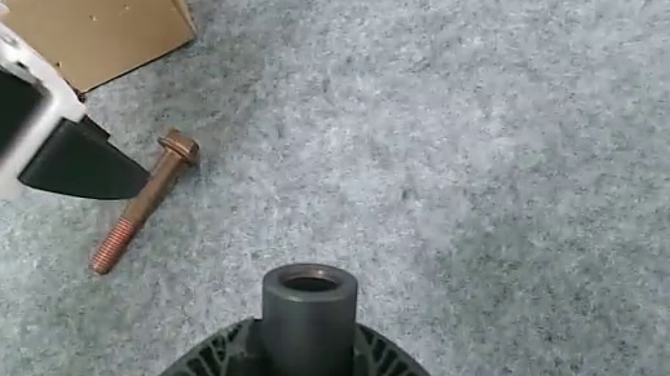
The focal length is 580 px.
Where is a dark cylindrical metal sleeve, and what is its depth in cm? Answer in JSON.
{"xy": [309, 300], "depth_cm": 11.4}
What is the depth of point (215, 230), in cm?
26.5
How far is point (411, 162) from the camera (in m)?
0.256
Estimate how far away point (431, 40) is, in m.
0.278
